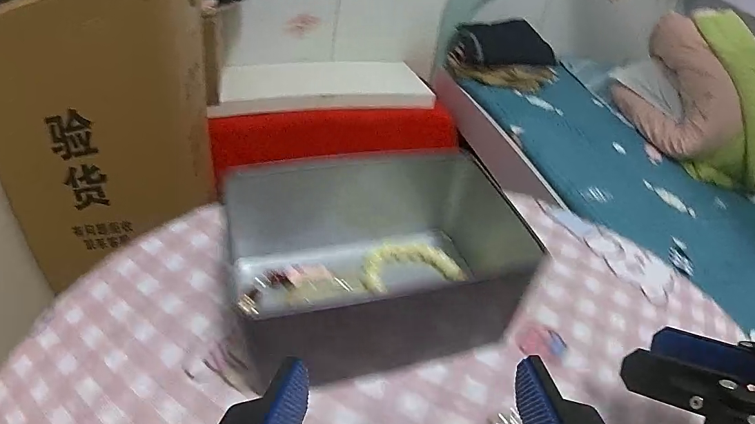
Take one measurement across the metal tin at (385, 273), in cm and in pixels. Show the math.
Actual size ≈ 11.7 cm
Edges: (376, 155), (393, 369)
Apparent size = √((393 - 376)² + (369 - 155)²) = 215 px
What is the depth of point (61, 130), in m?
0.563
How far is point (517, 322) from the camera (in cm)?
25.7
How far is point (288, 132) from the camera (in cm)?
114.6
